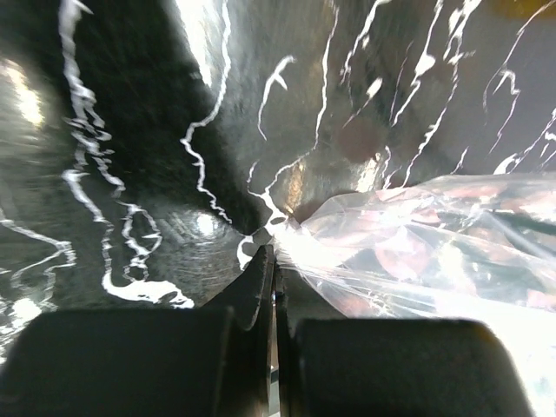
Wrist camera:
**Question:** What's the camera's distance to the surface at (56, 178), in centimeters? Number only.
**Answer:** 9.3

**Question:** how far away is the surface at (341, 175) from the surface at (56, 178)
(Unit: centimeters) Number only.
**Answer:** 10.3

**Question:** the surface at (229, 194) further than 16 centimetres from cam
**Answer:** No.

